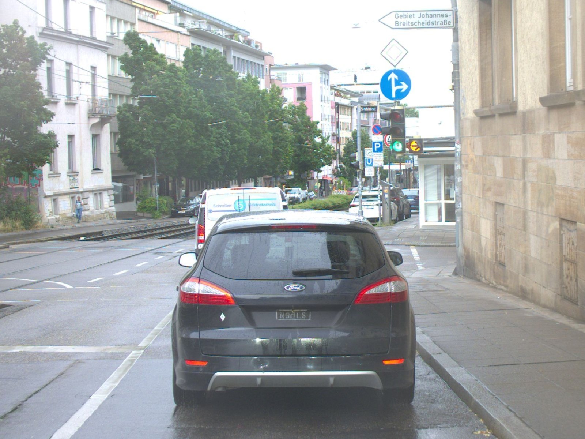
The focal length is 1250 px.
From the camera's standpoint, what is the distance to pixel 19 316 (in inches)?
681

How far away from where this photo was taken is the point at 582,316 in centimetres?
1428

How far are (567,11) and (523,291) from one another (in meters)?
4.67

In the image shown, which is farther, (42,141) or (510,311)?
(42,141)

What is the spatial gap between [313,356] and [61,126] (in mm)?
65047

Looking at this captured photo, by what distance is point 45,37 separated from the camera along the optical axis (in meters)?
62.8

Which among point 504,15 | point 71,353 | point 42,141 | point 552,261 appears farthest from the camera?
point 42,141

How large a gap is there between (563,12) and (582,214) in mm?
2541

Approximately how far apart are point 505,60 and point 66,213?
5453cm

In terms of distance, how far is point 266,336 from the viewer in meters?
8.38

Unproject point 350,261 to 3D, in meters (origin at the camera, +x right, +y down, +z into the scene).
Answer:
(0.39, 0.28, 8.43)

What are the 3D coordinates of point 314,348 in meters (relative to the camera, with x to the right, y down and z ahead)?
(0.15, 0.85, 8.40)

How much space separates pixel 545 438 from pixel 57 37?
218ft

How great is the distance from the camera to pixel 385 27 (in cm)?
2283

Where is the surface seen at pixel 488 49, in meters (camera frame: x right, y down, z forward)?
(3.19, -2.76, 20.40)

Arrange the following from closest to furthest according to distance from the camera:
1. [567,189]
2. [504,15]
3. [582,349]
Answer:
[582,349], [567,189], [504,15]

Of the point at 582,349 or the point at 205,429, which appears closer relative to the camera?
the point at 205,429

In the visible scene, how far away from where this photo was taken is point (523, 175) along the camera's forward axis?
17.7 m

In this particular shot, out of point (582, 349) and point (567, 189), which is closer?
point (582, 349)

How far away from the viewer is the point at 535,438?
25.2 feet

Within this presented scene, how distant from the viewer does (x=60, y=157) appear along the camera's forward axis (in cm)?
6348

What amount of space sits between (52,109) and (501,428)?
192 feet

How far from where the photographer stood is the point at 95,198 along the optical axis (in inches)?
3022
